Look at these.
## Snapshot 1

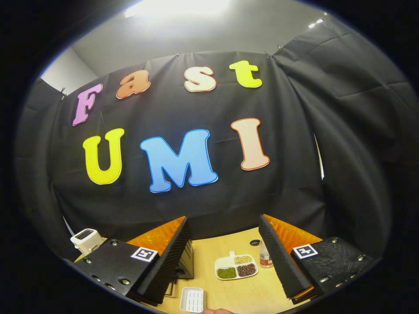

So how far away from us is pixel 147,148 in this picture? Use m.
About 0.630 m

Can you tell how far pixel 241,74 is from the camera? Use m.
About 0.737 m

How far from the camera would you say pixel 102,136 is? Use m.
About 0.595 m

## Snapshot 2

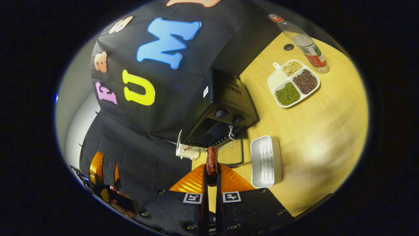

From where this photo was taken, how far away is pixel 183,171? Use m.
About 1.123 m

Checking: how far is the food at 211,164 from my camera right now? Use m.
About 0.107 m

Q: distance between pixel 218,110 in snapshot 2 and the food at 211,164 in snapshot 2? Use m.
About 0.198 m

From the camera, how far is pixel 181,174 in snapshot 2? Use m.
About 1.146 m

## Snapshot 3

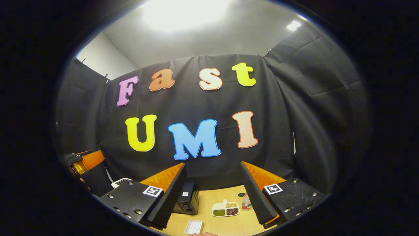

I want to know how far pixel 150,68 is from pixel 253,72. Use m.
About 0.997 m

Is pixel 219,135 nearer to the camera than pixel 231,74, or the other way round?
Pixel 219,135

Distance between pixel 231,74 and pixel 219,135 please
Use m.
About 0.599 m

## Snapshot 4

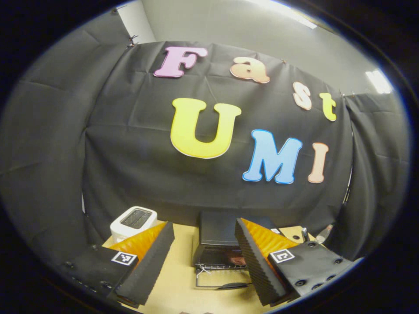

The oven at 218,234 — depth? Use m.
About 0.413 m

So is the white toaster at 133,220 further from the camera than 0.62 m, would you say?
No

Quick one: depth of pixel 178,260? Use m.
About 0.417 m

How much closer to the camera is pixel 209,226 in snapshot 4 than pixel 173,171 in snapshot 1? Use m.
0.174 m

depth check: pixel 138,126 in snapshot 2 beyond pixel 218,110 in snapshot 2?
Yes

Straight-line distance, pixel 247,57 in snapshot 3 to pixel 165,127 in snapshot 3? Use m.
About 1.118 m

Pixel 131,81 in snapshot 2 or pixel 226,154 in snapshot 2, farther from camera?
Pixel 131,81 in snapshot 2

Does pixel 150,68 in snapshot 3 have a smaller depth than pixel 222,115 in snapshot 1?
No

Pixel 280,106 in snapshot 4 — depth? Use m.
About 0.710 m

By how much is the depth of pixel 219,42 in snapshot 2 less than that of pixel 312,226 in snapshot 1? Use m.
0.228 m

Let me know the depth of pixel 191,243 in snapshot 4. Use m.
About 0.554 m

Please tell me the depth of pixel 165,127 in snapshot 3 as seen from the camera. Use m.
About 0.697 m

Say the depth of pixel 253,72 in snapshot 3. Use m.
About 0.829 m

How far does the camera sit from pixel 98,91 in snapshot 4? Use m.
About 0.551 m

